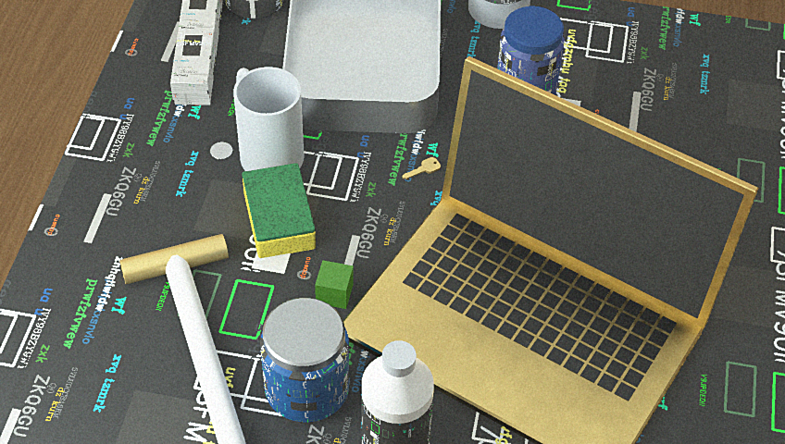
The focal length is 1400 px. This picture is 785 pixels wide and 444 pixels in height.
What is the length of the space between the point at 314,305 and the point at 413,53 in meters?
0.465

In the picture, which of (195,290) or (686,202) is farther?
(195,290)

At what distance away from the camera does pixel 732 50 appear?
5.570ft

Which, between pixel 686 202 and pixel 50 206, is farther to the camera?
pixel 50 206

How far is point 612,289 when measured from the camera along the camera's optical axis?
1456mm

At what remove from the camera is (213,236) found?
147.4 centimetres

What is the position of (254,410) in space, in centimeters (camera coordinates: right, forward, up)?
(-13.6, 137.1, -18.5)

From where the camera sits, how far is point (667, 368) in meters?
1.396

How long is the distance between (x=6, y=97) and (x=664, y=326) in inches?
59.35

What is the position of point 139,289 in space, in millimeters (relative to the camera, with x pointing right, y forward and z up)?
(-265, 1459, -71)

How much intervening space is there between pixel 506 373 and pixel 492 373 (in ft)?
0.045

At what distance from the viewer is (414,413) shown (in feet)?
4.106

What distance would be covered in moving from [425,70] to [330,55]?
0.378ft

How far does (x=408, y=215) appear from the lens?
1.528 metres

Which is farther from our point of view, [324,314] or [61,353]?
[61,353]

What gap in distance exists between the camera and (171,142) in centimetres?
158.8

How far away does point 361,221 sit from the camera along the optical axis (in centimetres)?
152.1
